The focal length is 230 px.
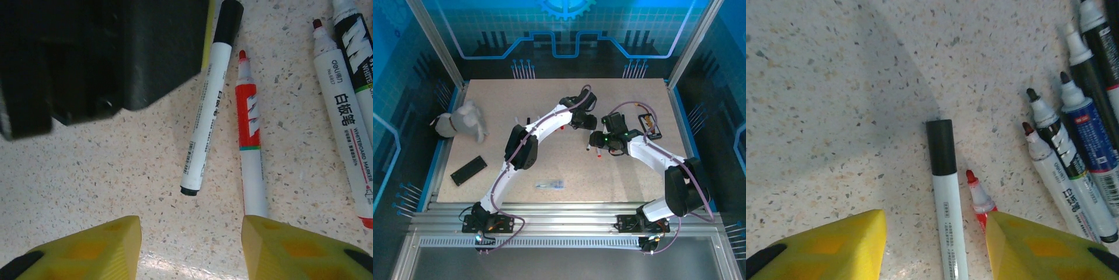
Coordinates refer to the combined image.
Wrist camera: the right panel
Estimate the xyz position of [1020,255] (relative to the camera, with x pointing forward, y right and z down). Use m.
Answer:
(0.059, 0.023, 0.030)

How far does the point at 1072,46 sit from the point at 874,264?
174 mm

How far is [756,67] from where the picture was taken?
0.366ft

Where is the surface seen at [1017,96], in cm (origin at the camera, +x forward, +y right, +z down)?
(15.2, 5.7, -2.9)

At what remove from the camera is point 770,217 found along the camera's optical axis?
0.119 meters

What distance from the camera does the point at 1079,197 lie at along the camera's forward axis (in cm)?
15.6

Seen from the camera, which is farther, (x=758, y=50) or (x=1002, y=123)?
(x=1002, y=123)

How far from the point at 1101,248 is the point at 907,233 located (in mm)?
103

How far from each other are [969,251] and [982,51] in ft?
0.431

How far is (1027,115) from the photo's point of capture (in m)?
0.155

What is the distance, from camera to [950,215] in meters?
0.130

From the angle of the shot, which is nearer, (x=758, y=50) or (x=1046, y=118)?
(x=758, y=50)

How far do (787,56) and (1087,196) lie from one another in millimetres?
204

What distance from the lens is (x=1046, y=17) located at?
6.03 inches

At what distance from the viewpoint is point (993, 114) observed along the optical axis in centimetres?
14.8

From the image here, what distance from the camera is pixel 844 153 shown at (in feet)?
0.414

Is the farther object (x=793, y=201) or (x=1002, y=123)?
(x=1002, y=123)
